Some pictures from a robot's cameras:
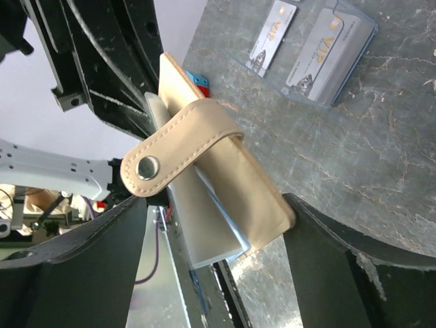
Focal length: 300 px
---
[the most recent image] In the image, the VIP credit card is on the right.
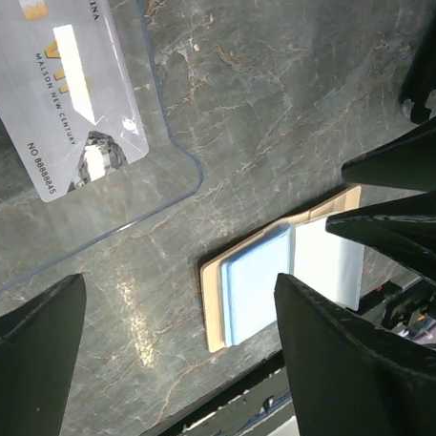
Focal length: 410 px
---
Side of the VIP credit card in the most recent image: left.
